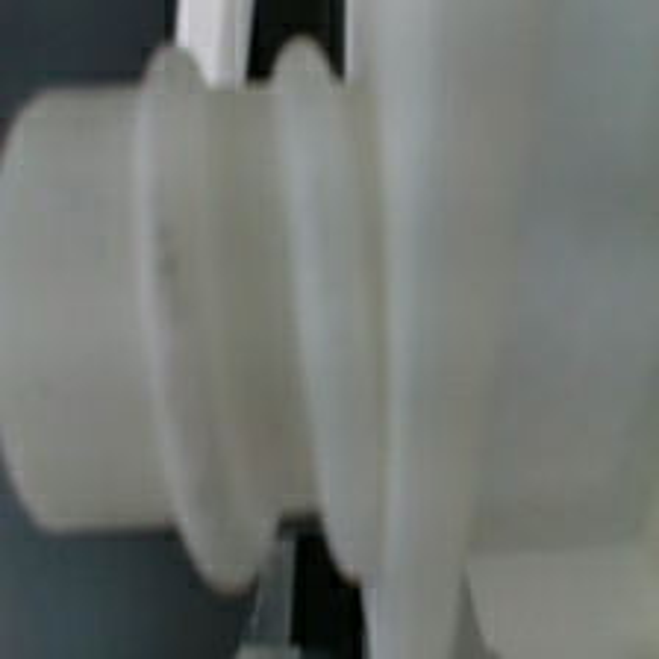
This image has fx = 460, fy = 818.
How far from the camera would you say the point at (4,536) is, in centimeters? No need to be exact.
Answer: About 33 centimeters.
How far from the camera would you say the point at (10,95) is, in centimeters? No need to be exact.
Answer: About 26 centimeters.
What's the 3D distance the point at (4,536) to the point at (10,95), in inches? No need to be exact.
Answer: About 7 inches.
